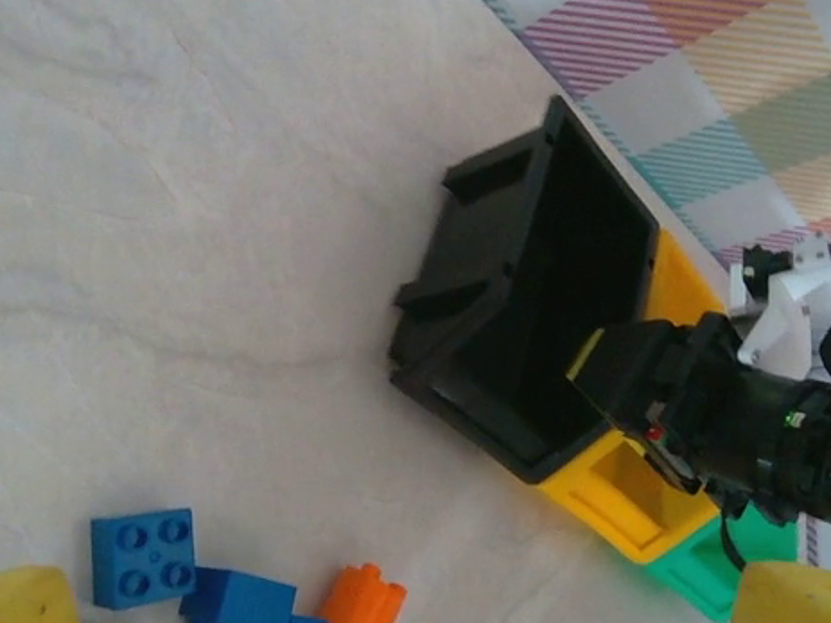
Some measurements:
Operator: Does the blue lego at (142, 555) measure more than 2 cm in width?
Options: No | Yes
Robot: Yes
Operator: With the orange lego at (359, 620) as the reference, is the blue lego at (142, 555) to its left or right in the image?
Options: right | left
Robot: left
